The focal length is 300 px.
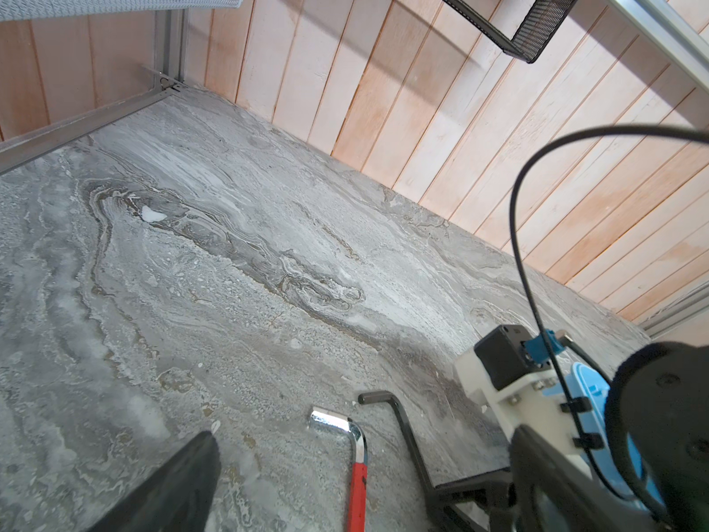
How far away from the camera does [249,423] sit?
0.214 metres

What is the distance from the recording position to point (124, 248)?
261mm

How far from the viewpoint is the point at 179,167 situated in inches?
14.04

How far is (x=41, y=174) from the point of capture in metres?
0.272

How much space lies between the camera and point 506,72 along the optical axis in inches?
19.40

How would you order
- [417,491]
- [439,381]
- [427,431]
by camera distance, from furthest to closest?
[439,381] > [427,431] > [417,491]

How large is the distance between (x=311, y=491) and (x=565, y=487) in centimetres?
18.5

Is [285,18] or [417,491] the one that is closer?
[417,491]

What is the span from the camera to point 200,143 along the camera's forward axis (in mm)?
404

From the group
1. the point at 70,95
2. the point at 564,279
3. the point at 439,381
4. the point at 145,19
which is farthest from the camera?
the point at 564,279

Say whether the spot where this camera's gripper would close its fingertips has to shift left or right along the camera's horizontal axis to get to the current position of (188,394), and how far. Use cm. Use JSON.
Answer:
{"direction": "left", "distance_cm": 11.7}

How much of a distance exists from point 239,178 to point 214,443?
0.355m

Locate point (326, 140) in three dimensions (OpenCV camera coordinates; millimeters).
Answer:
(-52, -222, 578)

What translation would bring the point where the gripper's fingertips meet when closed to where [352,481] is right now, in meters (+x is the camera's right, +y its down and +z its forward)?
(-0.003, 0.093, 0.120)

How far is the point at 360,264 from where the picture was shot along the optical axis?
38.7 centimetres

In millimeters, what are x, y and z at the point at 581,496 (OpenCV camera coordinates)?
(50, 47, 62)

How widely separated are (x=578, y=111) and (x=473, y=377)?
1.799 ft

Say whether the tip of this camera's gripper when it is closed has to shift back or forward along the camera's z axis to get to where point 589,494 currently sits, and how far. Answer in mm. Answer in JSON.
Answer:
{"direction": "back", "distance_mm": 30}

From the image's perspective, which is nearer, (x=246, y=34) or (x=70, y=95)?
(x=70, y=95)

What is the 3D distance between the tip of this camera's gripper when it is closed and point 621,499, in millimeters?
146

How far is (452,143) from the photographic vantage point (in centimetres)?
56.1

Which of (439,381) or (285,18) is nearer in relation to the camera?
(439,381)

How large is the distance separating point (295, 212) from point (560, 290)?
2.008 ft

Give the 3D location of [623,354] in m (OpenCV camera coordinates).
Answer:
(0.552, 0.169, 0.589)

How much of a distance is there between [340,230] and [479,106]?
0.340 metres

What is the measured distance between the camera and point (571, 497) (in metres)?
0.064

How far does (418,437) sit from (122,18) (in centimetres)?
60.2
